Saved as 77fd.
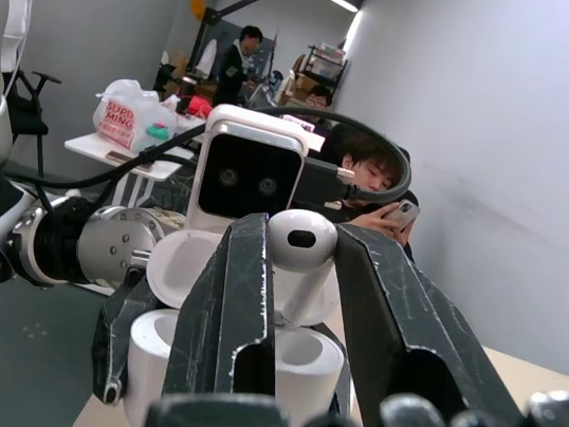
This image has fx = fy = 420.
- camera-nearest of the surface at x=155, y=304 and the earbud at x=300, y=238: the earbud at x=300, y=238
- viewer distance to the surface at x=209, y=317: 2.5 in
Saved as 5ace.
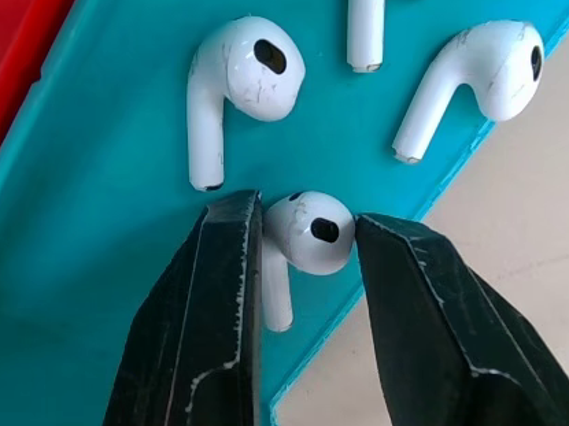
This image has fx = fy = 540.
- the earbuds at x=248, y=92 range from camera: 3.2 in
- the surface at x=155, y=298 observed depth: 2.7 in
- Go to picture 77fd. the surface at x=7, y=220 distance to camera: 10.8 in
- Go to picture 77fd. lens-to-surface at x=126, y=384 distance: 4.1 in
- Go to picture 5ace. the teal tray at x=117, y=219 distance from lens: 3.7 in
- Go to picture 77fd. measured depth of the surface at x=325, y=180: 7.3 in
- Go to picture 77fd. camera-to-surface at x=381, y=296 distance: 2.7 in
